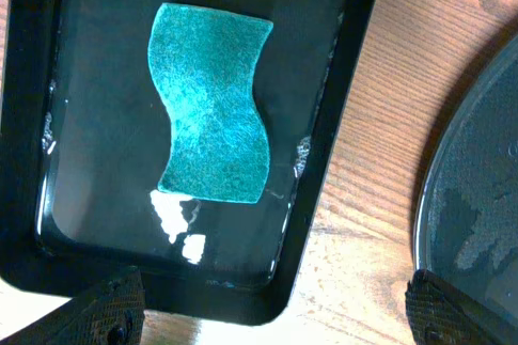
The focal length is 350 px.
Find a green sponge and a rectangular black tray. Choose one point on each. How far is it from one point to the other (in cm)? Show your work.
Green sponge: at (207, 41), depth ≈ 21.1 cm
Rectangular black tray: at (84, 131), depth ≈ 23.0 cm
Offset across the image ≈ 10.1 cm
Depth offset = 23.0 − 21.1 = 1.9 cm
Straight-line distance = √(offset across the image² + depth offset²) = √(10.1² + 1.9²) = 10.3 cm
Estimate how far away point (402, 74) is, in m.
0.246
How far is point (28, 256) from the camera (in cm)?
23.0
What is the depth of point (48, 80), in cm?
21.7
